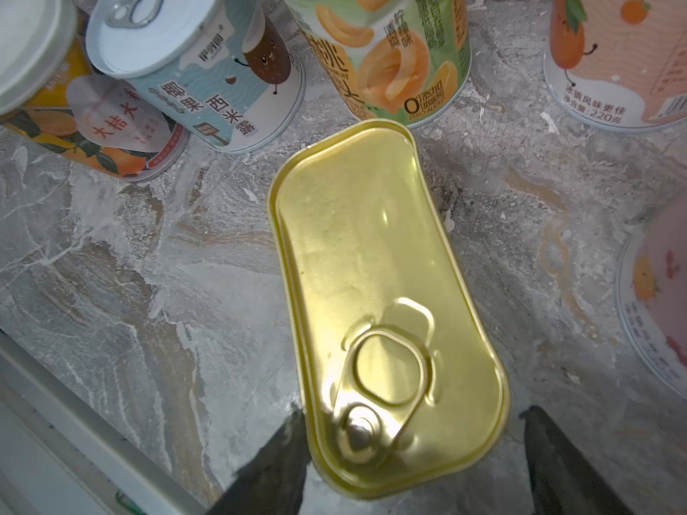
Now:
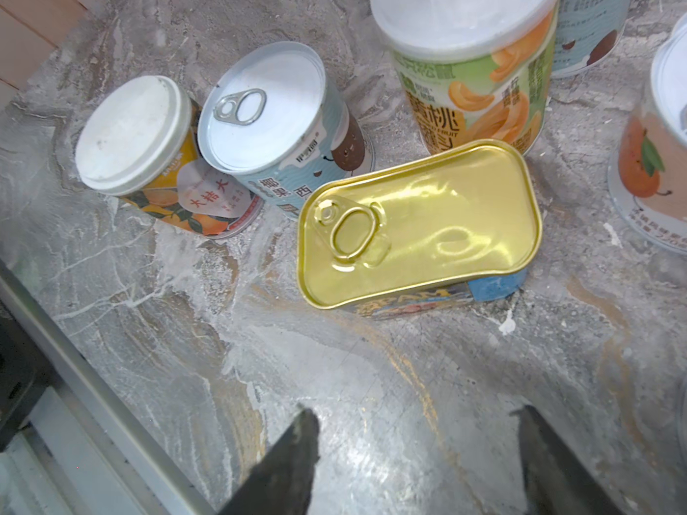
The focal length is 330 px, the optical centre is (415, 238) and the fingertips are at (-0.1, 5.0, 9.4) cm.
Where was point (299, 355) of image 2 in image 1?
[231, 286]
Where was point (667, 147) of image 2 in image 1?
out of view
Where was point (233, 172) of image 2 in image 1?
[125, 75]
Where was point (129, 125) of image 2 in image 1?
[0, 34]
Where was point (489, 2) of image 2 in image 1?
out of view
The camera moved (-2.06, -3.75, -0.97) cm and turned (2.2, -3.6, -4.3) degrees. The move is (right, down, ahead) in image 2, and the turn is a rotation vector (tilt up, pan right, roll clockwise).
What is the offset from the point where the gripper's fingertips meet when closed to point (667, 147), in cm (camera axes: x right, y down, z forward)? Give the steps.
Same point in image 1: out of view, so can't triangulate
Estimated depth: about 11.3 cm
Right of the camera: about 8.7 cm
Down from the camera: about -2.9 cm
From the fingertips = (right, down, depth) - fingertips = (8.7, -2.9, 11.3) - (-0.1, 5.0, 9.4) = (8.8, -7.9, 1.9) cm
If I closed now, would that point be between the fingertips? no
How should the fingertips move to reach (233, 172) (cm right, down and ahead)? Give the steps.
Same point in image 1: (125, 75)
Lens distortion: small
Without the rotation = (125, 75) rotated by (-2.2, 3.6, 4.3) degrees = (176, 79)
Parallax in y = 79 - 172 = -93 px
Pixels from centre = 79 - 238 = -159 px
Depth = (focal length * move down - pixels from centre * move ahead) / parallax = (330 * (-3.75) - (-159) * (-0.97)) / (-93) = (-1237.5 - 154.23) / (-93) = -1391.73 / (-93) = 15.0 cm
Right of the camera: about -8.3 cm
Down from the camera: about -2.8 cm
From the fingertips = (right, down, depth) - fingertips = (-8.3, -2.8, 15.0) - (-0.1, 5.0, 9.4) = (-8.2, -7.8, 5.6) cm
If I closed now, would that point be between the fingertips? no
